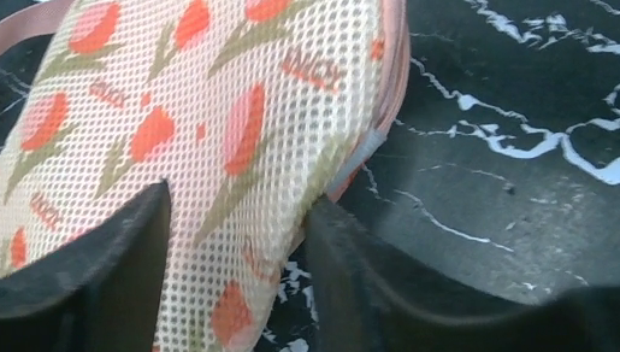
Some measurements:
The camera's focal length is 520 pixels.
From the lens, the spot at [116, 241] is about 10 cm away.
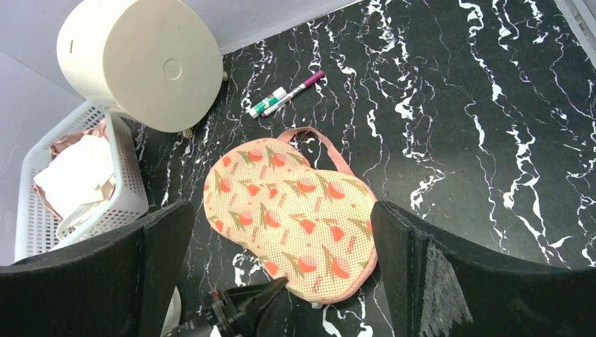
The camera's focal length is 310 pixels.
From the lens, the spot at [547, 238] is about 34 cm away.
